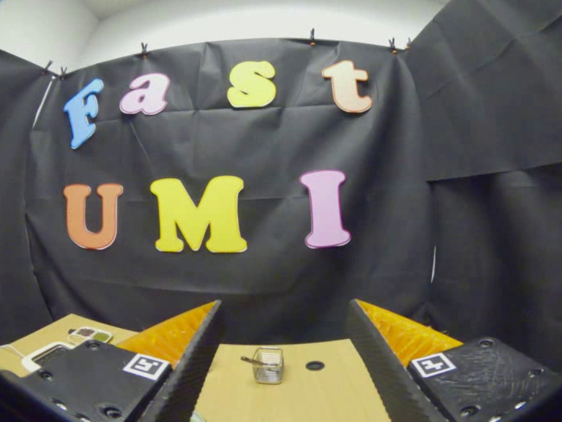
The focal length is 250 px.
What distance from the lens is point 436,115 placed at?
0.751m

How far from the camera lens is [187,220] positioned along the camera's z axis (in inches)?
35.21

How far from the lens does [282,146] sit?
35.19 inches

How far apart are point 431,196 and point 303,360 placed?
81.0 centimetres

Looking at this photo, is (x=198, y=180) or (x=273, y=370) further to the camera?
(x=198, y=180)

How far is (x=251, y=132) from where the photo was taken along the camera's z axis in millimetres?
887

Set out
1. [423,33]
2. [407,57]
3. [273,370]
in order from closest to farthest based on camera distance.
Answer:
[273,370], [423,33], [407,57]

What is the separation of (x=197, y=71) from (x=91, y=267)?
41.71 inches

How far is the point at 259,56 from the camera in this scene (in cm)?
87.1

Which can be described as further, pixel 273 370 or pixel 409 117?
pixel 409 117

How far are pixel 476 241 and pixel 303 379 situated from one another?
712 mm

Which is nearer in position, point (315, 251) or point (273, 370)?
point (273, 370)

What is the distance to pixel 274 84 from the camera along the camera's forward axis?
0.882m

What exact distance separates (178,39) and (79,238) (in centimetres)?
114.6

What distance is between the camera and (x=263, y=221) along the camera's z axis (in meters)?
0.900

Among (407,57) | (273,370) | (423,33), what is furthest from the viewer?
(407,57)

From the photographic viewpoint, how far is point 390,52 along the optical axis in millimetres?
859

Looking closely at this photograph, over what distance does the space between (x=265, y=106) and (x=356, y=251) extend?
2.341ft

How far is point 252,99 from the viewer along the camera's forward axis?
0.877 m

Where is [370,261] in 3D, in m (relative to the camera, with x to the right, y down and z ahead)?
(0.335, 0.222, 0.899)

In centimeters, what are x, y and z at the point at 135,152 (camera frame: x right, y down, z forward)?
(-58.5, -25.5, 87.3)

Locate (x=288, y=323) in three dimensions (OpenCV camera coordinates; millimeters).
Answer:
(27, 504, 904)

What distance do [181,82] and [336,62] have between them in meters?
0.665
